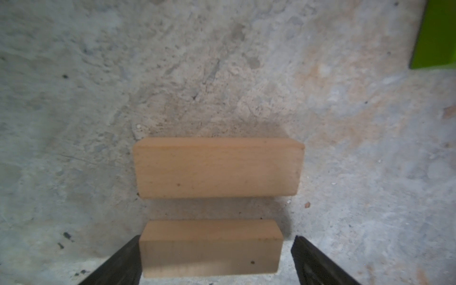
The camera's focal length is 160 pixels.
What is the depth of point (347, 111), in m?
0.08
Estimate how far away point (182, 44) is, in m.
0.07
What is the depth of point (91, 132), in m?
0.08
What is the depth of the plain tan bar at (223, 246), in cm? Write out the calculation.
Actual size ≈ 7.3 cm
Endpoints: (140, 249), (282, 245)
Size in the image = sqrt((282 - 140)^2 + (249 - 245)^2) = 142 px
Distance from the camera = focal length * actual size / size in the image = 160 * 7.3 / 142 = 8.2 cm
